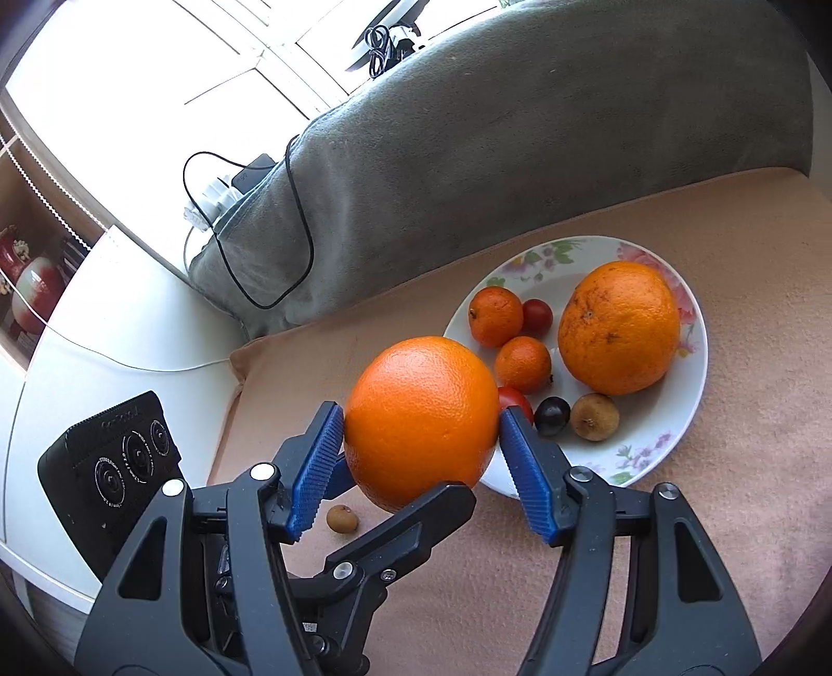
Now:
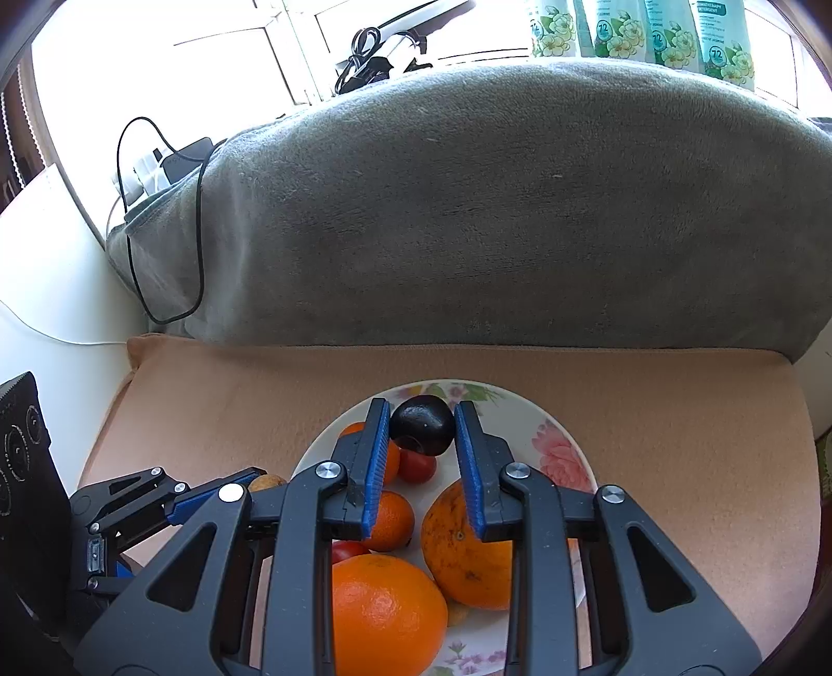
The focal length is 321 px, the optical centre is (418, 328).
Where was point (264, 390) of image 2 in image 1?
[383, 330]
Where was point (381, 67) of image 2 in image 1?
[405, 47]
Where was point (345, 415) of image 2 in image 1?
[463, 304]
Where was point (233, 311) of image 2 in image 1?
[342, 265]
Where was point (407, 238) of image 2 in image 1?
[473, 146]
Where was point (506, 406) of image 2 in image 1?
[588, 246]
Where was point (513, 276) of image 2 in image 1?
[555, 152]
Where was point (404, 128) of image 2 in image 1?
[446, 72]
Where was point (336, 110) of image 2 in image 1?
[394, 77]
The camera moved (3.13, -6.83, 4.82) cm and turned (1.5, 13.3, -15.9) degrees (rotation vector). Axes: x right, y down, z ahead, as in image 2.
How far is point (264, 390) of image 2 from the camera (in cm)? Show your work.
Match in image 1: (383, 330)
Lens distortion: too large to triangulate
Estimated depth ≈ 27.1 cm
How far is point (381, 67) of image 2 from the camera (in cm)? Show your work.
Match in image 1: (405, 47)
Lens distortion: too large to triangulate
Estimated depth ≈ 13.5 cm
